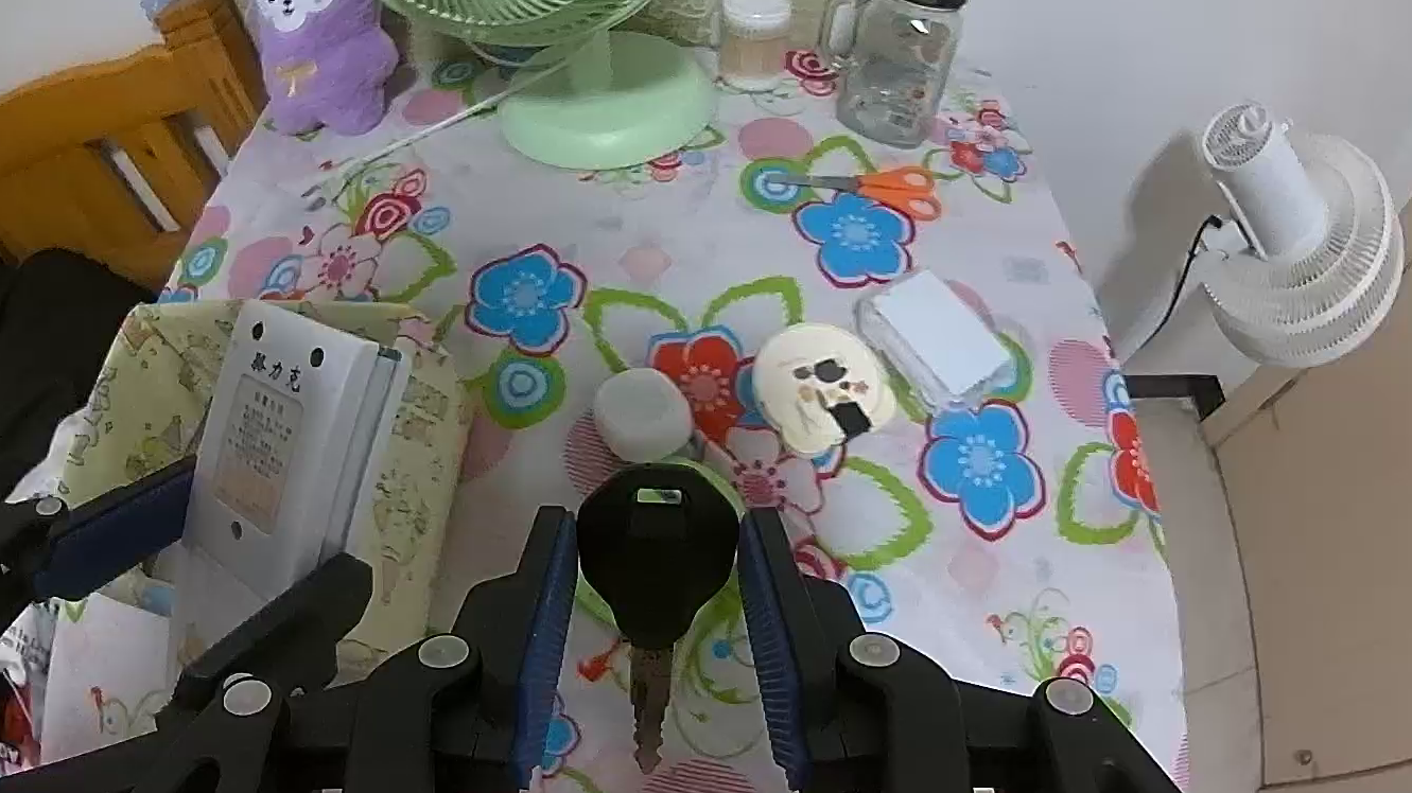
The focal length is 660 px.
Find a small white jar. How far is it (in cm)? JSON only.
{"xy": [641, 418], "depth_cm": 32.7}
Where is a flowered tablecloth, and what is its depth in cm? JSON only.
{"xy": [873, 550], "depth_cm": 30.7}
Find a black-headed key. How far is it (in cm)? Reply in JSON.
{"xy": [652, 550], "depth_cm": 11.8}
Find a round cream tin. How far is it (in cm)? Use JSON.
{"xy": [821, 388], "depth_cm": 34.8}
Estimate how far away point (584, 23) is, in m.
0.35
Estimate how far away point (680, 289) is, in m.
0.40
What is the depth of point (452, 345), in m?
0.38
